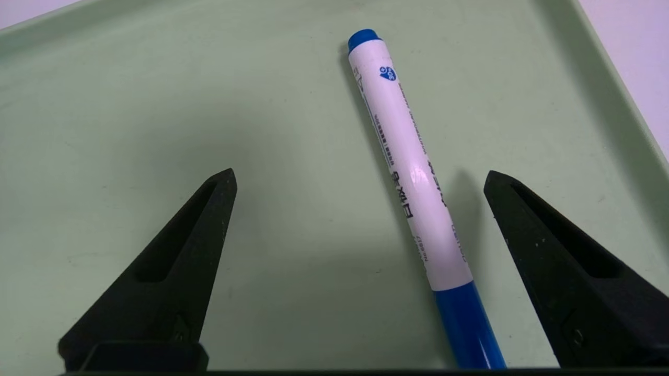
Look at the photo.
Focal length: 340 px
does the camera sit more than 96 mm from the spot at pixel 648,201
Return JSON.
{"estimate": true}

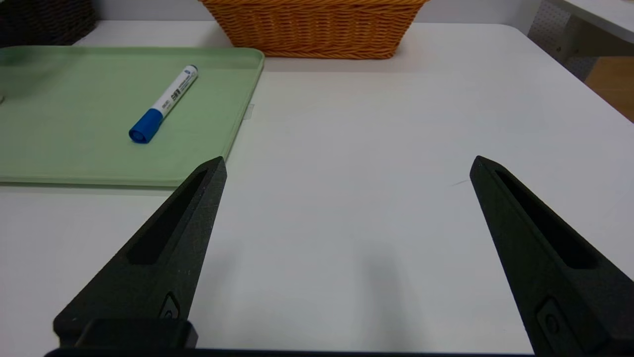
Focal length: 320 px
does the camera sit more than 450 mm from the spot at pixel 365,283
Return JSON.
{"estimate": false}

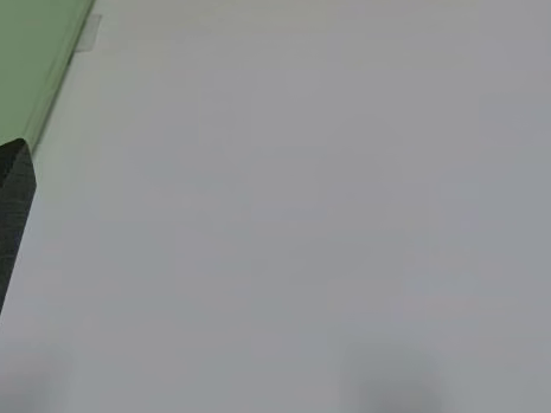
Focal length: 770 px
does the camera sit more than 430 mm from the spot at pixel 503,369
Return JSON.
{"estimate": false}

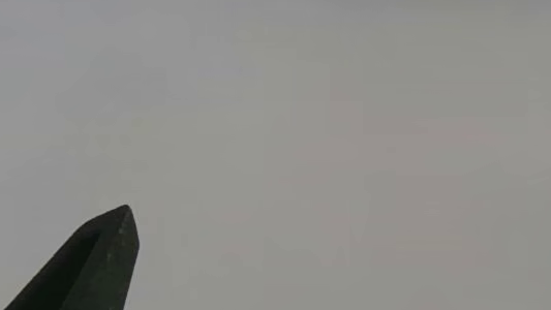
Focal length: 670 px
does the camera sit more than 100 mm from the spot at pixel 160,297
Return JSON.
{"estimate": true}

